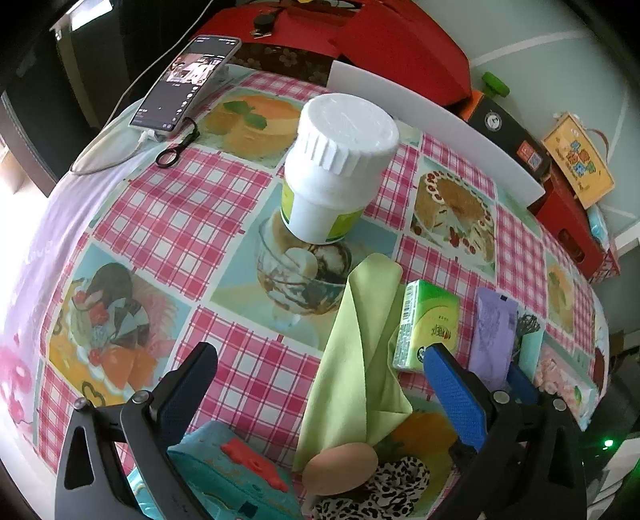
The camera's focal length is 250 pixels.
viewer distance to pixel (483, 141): 0.264 m
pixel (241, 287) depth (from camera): 0.164 m
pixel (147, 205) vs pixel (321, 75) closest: Pixel (147, 205)
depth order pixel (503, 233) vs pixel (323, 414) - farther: Pixel (503, 233)
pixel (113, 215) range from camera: 0.151 m
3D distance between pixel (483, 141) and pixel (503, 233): 0.152 m
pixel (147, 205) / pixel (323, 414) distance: 0.209 m
